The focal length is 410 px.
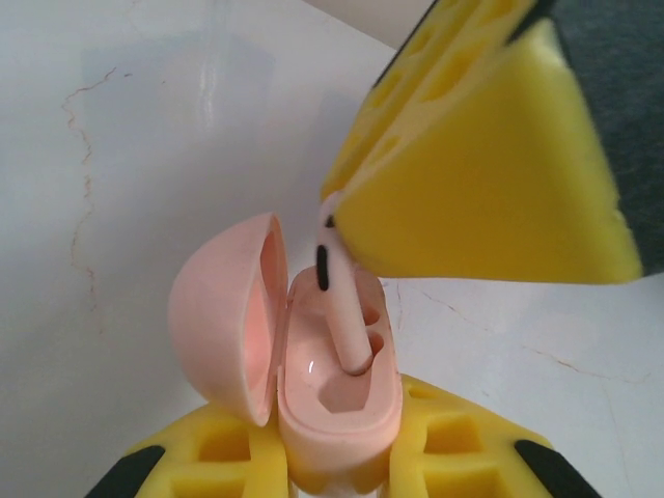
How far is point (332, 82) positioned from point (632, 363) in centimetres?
35.5

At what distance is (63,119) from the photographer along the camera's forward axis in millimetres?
243

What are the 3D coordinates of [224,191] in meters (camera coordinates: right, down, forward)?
(-0.065, -0.034, 0.246)

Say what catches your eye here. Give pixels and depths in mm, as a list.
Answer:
- charging case (327,406): 67 mm

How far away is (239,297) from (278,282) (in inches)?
1.05

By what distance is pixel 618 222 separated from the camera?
49mm

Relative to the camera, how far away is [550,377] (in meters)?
0.23

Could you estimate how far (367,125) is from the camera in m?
0.08

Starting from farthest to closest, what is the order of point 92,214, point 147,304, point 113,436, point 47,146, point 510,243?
point 47,146
point 92,214
point 147,304
point 113,436
point 510,243

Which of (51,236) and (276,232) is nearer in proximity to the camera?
(276,232)

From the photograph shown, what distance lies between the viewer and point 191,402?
0.15 meters

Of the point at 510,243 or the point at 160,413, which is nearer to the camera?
the point at 510,243

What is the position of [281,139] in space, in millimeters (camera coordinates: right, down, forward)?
(-39, -83, 311)

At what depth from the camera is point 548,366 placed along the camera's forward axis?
23.4 cm

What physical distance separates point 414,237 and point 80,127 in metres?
0.26

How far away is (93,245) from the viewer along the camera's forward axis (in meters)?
0.19

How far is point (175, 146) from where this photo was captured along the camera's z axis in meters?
0.26
